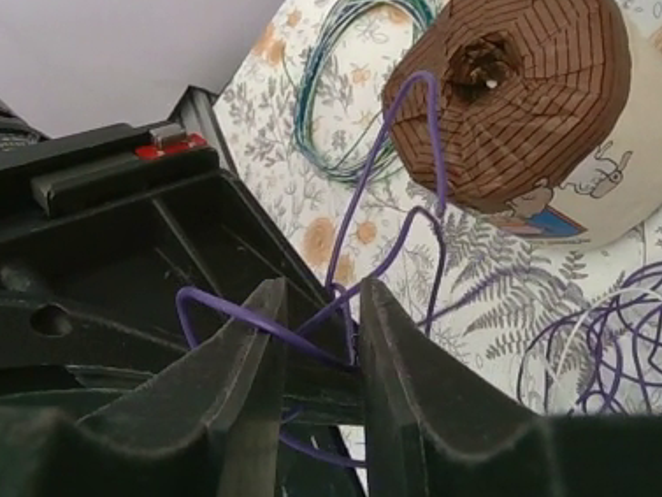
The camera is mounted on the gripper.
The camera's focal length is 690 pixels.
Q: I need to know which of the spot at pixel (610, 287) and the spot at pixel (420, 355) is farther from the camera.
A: spot at pixel (610, 287)
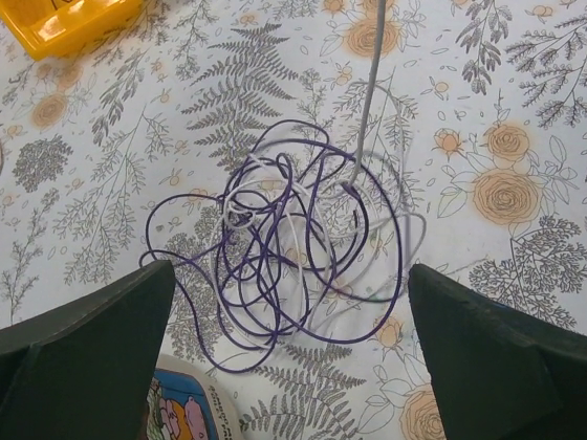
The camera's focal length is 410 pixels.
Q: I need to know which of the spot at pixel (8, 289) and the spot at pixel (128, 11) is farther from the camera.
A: spot at pixel (128, 11)
